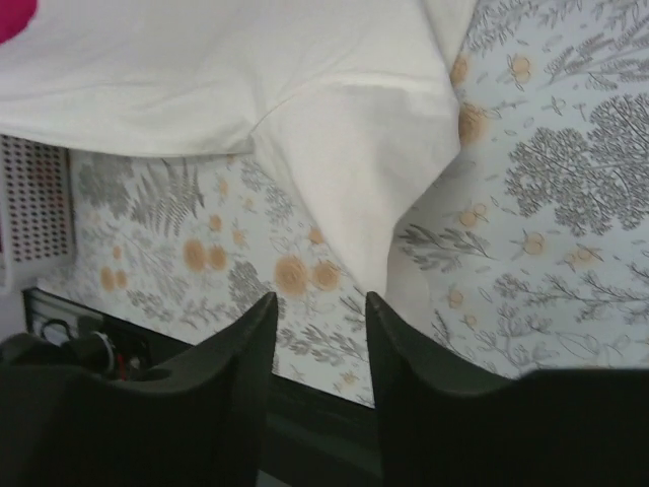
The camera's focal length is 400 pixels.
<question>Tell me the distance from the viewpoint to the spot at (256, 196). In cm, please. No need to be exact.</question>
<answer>41 cm</answer>
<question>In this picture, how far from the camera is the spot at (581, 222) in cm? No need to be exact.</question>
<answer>25 cm</answer>
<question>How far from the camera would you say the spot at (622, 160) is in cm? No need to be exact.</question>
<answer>24 cm</answer>
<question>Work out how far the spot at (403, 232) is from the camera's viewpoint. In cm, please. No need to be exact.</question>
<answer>32 cm</answer>
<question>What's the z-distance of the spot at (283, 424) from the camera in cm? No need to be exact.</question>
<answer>42 cm</answer>
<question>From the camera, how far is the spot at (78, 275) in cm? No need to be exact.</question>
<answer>65 cm</answer>
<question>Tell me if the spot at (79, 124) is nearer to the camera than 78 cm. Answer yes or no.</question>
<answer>Yes</answer>
